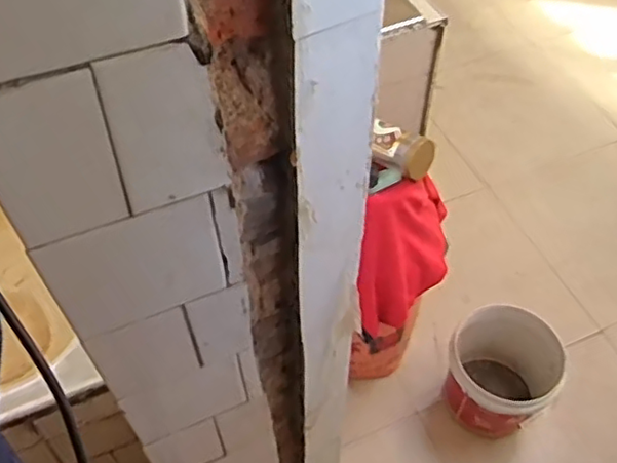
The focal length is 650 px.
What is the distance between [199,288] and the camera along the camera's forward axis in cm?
65.9

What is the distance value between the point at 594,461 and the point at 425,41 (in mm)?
1260

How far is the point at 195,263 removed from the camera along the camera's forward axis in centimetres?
62.2

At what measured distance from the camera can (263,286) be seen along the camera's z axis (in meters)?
0.74

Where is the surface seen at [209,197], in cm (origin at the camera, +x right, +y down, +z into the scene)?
(-8.5, -2.9, 56.0)

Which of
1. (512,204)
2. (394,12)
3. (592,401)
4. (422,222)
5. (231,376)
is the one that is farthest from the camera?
(512,204)

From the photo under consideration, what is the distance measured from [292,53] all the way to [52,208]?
0.21m

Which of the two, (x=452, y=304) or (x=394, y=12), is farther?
(x=452, y=304)

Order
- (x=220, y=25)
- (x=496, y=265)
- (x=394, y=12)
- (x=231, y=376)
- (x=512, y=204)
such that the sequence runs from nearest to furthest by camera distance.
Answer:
(x=220, y=25), (x=231, y=376), (x=394, y=12), (x=496, y=265), (x=512, y=204)

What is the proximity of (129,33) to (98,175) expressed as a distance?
12.5 centimetres

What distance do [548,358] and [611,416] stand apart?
1.363 ft

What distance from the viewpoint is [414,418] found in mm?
1746

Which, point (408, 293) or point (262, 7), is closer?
point (262, 7)

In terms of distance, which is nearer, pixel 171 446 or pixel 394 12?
pixel 171 446

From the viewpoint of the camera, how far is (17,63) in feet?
1.28

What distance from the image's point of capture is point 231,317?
72.8 centimetres

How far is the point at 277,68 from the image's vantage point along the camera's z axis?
508 mm

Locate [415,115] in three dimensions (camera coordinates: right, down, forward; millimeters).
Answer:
(281, -306, 1705)

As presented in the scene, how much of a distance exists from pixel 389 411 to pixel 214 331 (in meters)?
1.12

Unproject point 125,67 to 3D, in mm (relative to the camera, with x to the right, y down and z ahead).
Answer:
(-119, -107, 423)

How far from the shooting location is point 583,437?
72.80 inches

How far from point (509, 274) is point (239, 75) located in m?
1.71

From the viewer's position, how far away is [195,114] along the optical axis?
475 mm
